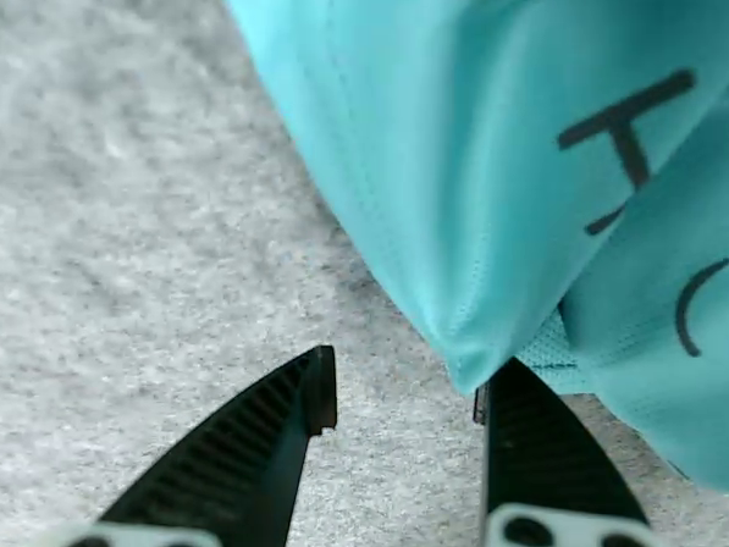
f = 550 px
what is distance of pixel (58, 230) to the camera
11.4 cm
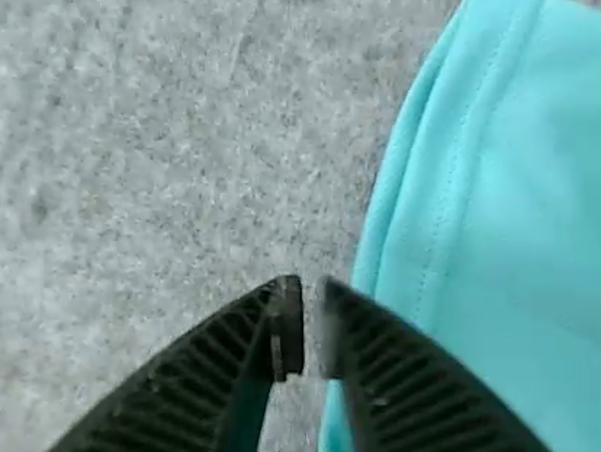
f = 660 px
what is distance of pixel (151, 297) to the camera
18.5 cm
